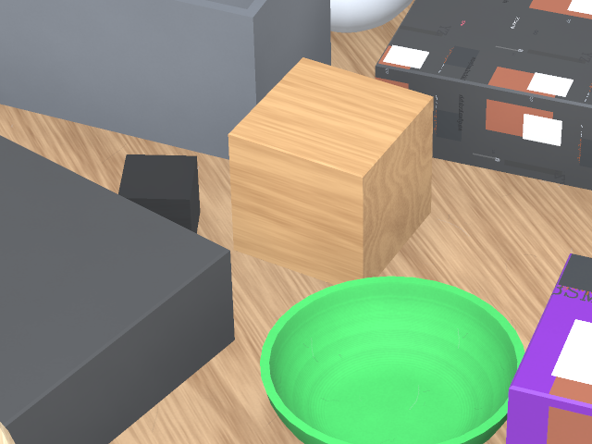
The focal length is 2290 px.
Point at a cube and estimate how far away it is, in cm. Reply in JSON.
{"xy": [331, 173], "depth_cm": 76.8}
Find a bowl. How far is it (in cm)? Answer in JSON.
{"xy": [391, 364], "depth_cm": 76.0}
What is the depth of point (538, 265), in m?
0.81
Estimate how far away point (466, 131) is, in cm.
84.1
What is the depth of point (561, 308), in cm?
67.0
